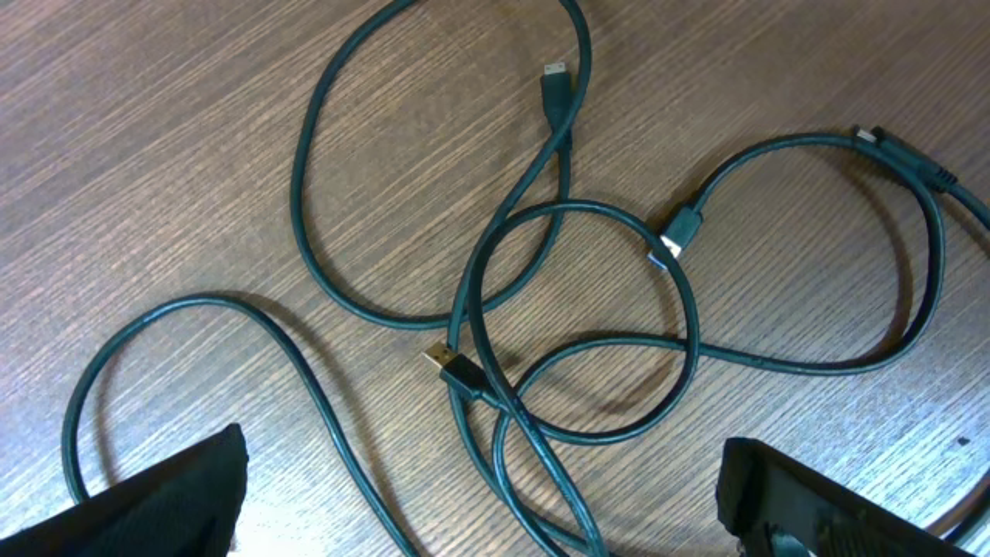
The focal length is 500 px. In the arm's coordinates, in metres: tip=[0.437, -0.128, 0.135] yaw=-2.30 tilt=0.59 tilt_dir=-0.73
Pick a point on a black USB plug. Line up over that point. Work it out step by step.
Black USB plug: at (554, 82)
Spot straight below the gripper: (489, 404)
Error right in the picture: about 0.031 m
Error up in the picture: about 0.157 m
Picture right, in the arm's axes = (cos(yaw), sin(yaw)) = (cos(-2.30), sin(-2.30)) = (-0.666, -0.746)
Picture up, in the arm's axes = (-sin(yaw), cos(yaw)) = (0.746, -0.666)
Move = error right * picture right + error up * picture up = 0.031 * (-0.666, -0.746) + 0.157 * (0.746, -0.666) = (0.096, -0.128) m
Target = tip + move = (0.437, -0.128) + (0.096, -0.128) = (0.533, -0.256) m
Length of the move = sqrt(0.096^2 + (-0.128)^2) = 0.160 m
Lined up before the move (within 0.02 m)? 0.160 >= 0.02, so no
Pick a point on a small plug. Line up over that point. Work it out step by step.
Small plug: at (936, 177)
Spot straight below the gripper: (489, 404)
Error right in the picture: about 0.217 m
Error up in the picture: about 0.108 m
Picture right, in the arm's axes = (cos(yaw), sin(yaw)) = (cos(-2.30), sin(-2.30)) = (-0.666, -0.746)
Picture up, in the arm's axes = (-sin(yaw), cos(yaw)) = (0.746, -0.666)
Move = error right * picture right + error up * picture up = 0.217 * (-0.666, -0.746) + 0.108 * (0.746, -0.666) = (-0.064, -0.234) m
Target = tip + move = (0.437, -0.128) + (-0.064, -0.234) = (0.373, -0.362) m
Length of the move = sqrt((-0.064)^2 + (-0.234)^2) = 0.243 m
Lined up before the move (within 0.02 m)? 0.243 >= 0.02, so no
